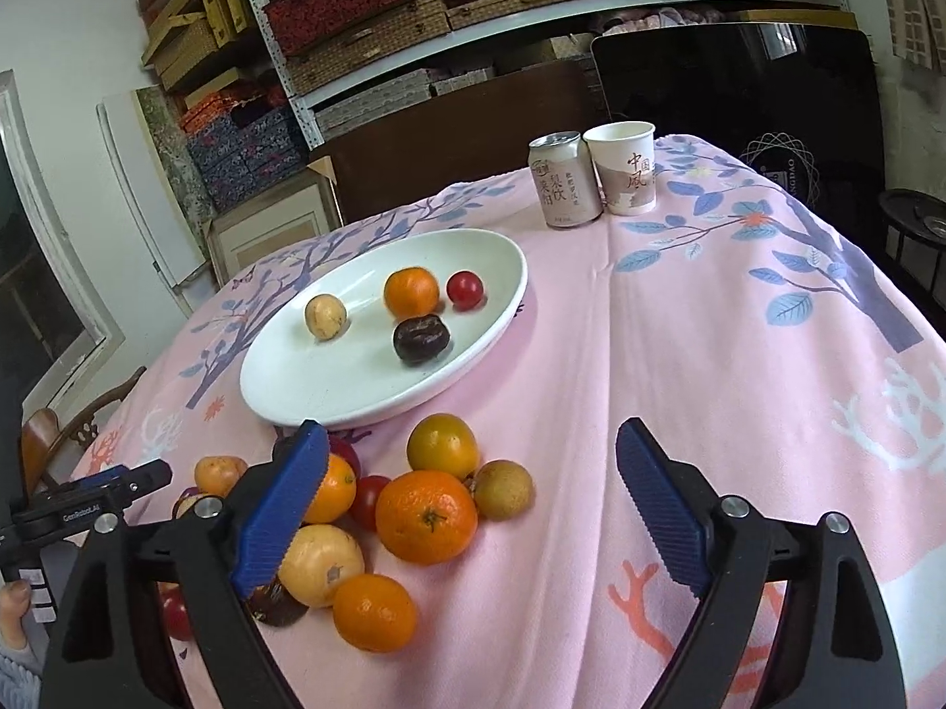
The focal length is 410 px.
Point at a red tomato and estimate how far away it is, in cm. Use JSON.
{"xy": [363, 511], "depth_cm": 18.0}
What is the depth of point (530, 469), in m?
0.193
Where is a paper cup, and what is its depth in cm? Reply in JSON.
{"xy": [623, 146], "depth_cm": 32.9}
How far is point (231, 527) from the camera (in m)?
0.064
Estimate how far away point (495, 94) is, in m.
1.026
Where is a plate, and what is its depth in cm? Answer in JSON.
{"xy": [348, 381], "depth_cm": 29.6}
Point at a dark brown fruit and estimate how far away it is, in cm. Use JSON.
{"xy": [418, 339], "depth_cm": 27.7}
